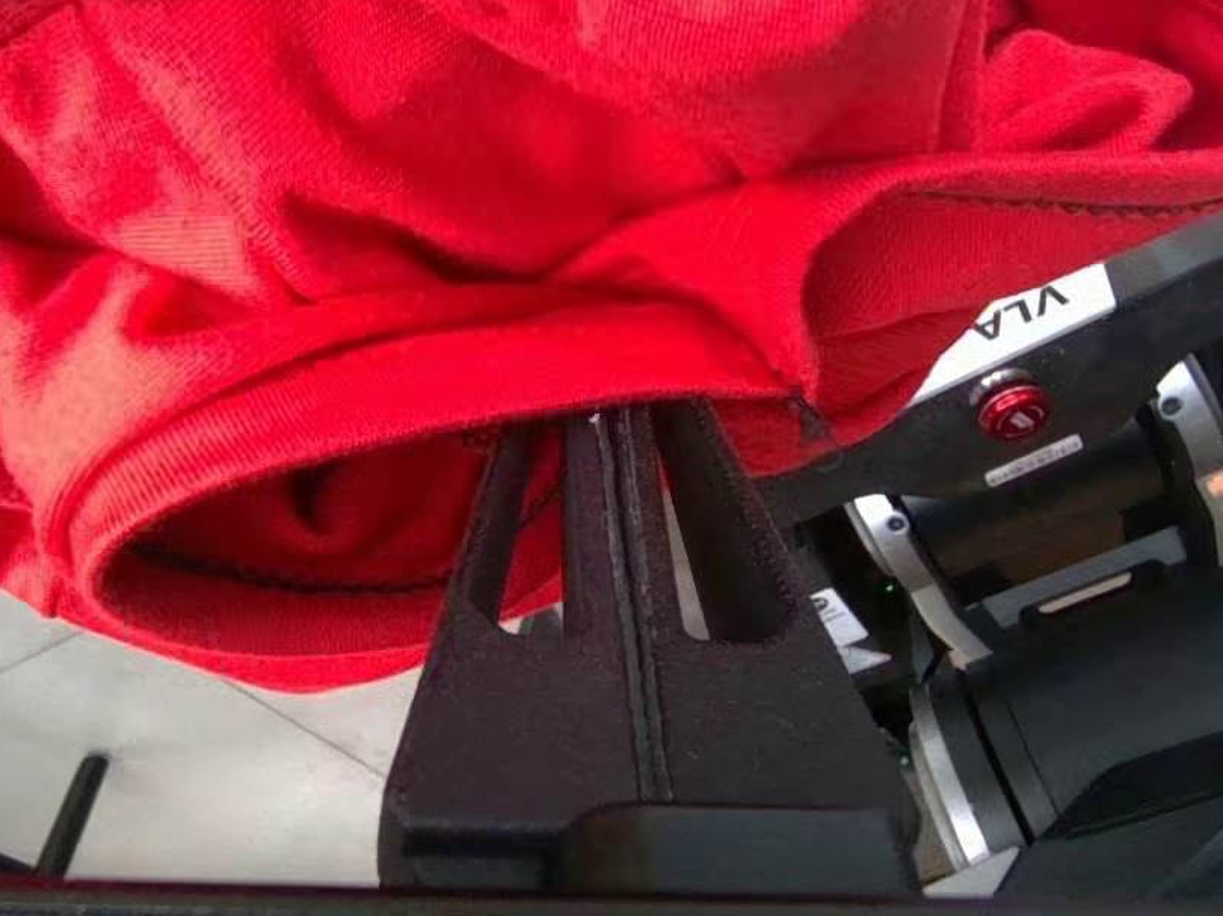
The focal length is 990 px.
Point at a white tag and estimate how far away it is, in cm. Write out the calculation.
Location: (1063, 445)
Edges: (987, 480), (1081, 440)
Size in the image = sqrt((1081 - 987)^2 + (480 - 440)^2) = 102 px
Physical size: about 4.0 cm
Distance = focal length * physical size / size in the image = 990 * 4.0 / 102 = 38.8 cm
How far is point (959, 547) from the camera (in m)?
0.496
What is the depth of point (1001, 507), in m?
0.476
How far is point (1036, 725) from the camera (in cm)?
33.0
